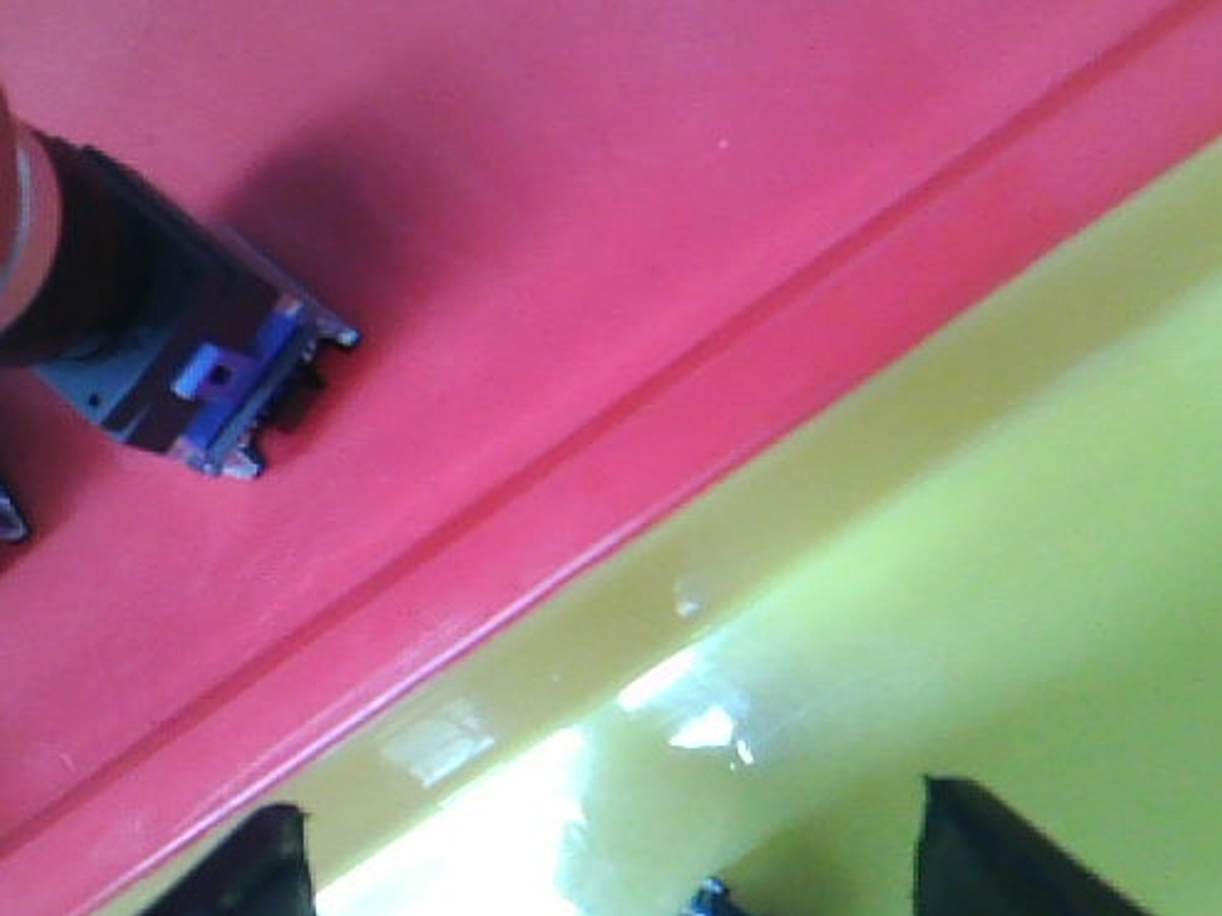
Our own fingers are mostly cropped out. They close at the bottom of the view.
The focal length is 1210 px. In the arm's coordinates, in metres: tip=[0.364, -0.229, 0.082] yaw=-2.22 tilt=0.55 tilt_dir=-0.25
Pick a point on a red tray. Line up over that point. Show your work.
Red tray: at (620, 230)
Spot straight below the gripper: (736, 828)
Gap right in the picture ≈ -0.014 m
Gap up in the picture ≈ 0.093 m
Picture right, in the arm's axes = (cos(yaw), sin(yaw)) = (cos(-2.22), sin(-2.22)) = (-0.605, -0.797)
Picture up, in the arm's axes = (-sin(yaw), cos(yaw)) = (0.797, -0.605)
Move = gap right × picture right + gap up × picture up = -0.014 × (-0.605, -0.797) + 0.093 × (0.797, -0.605) = (0.083, -0.045) m
Target = tip + move = (0.364, -0.229) + (0.083, -0.045) = (0.447, -0.274) m
Length of the move = √(0.083² + (-0.045)²) = 0.094 m
Lined up before the move (within 0.02 m)? 0.094 ≥ 0.02, so no
